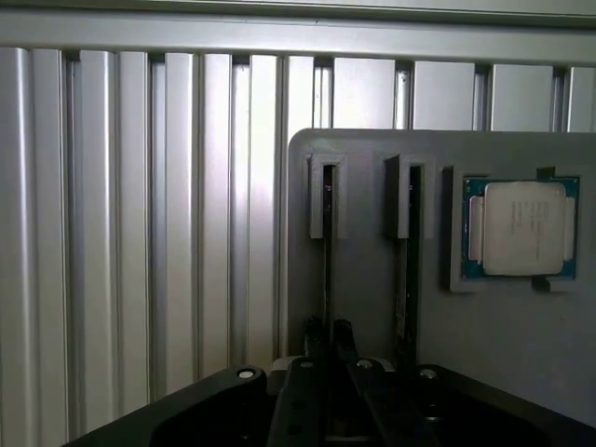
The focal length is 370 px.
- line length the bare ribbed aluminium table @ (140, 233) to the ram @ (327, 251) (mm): 91
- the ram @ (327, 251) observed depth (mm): 161
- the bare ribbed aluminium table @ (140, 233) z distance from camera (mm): 176
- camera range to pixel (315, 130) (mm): 167
